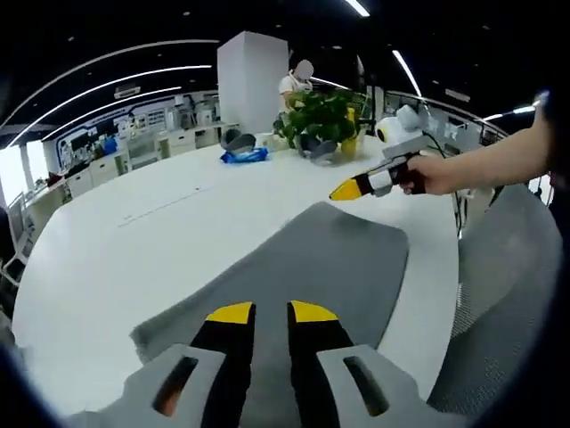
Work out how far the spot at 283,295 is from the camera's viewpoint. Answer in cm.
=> around 19.8 centimeters
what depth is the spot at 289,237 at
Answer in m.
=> around 0.284 meters
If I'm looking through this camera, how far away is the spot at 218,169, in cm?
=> around 59.7 centimeters
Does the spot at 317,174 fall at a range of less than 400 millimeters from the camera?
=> nope
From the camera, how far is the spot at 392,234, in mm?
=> around 288 millimeters
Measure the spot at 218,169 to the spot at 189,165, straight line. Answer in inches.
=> around 7.4 inches
